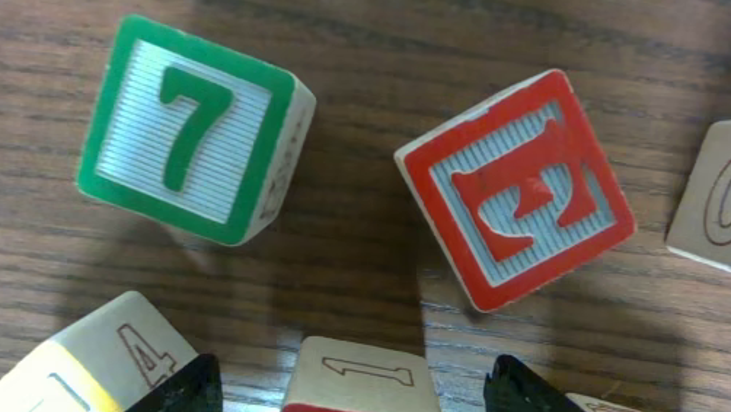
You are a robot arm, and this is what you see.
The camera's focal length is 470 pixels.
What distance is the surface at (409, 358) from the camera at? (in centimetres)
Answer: Approximately 10.8 centimetres.
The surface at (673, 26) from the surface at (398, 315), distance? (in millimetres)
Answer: It's about 86 millimetres.
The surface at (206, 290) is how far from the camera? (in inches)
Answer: Around 4.3 inches.
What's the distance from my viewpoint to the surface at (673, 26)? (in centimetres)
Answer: I'd estimate 10.3 centimetres.
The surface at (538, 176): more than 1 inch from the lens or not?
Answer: yes
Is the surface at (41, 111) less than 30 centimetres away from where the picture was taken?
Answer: yes
